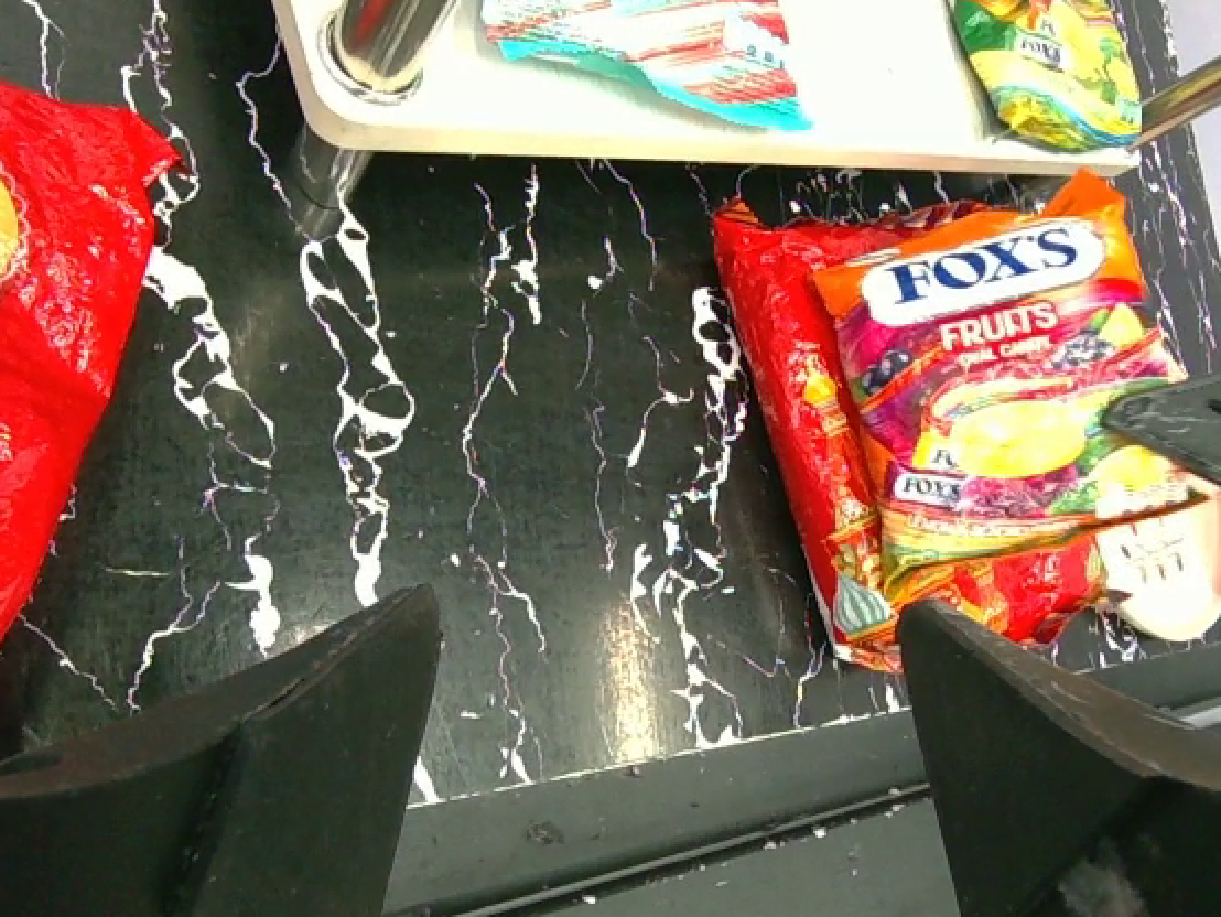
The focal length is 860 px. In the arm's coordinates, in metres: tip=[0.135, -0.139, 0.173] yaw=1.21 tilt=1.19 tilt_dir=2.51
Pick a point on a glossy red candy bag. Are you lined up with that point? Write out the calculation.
Glossy red candy bag: pixel (69, 170)
Where the gripper would land if lowered vertically: (397, 662)
Offset right in the image ≈ -0.107 m
Offset up in the image ≈ 0.117 m
Image right, in the arm's axes = (cos(yaw), sin(yaw)) = (cos(1.21), sin(1.21)) = (0.353, 0.936)
Image up, in the arm's axes = (-sin(yaw), cos(yaw)) = (-0.936, 0.353)
Move = offset right × image right + offset up × image up = -0.107 × (0.353, 0.936) + 0.117 × (-0.936, 0.353) = (-0.147, -0.059) m
Goal = tip + move = (0.135, -0.139) + (-0.147, -0.059) = (-0.012, -0.198) m
Distance to move = √((-0.147)² + (-0.059)²) = 0.158 m
Lined up (within 0.02 m)? 0.158 ≥ 0.02, so no
